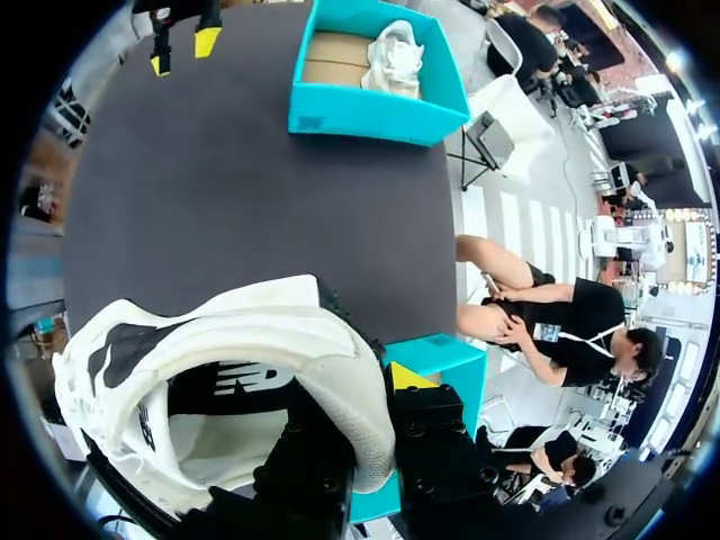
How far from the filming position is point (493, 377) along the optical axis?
66.34 inches

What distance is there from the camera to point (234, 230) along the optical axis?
1.103 ft

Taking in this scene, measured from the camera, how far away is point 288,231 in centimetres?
36.9

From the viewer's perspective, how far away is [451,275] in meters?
0.485

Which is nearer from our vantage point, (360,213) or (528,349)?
(360,213)

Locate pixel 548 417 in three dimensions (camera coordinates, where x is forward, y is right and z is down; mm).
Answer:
(2284, 2489, 2042)

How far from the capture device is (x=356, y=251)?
0.411 m

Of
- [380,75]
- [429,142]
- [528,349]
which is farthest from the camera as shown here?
[528,349]

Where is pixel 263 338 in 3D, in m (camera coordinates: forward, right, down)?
(0.072, -0.038, 0.021)

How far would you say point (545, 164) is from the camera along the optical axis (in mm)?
1900

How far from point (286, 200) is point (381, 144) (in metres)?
0.217

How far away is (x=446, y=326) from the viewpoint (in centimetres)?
48.6

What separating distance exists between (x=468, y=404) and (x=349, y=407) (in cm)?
42.6

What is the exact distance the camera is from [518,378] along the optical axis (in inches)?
72.49

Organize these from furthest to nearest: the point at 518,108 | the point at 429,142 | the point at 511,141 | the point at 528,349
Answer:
the point at 511,141, the point at 518,108, the point at 528,349, the point at 429,142

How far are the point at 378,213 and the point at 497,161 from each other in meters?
1.044

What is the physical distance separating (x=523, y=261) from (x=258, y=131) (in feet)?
3.369

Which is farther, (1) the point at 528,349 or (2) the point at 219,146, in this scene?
(1) the point at 528,349

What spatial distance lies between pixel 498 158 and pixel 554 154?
1.969 metres

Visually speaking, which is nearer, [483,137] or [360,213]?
[360,213]

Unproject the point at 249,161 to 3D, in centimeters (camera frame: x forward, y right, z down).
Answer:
(33.5, -22.1, -20.1)

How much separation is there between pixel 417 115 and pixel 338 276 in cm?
31.1

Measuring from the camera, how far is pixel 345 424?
62mm
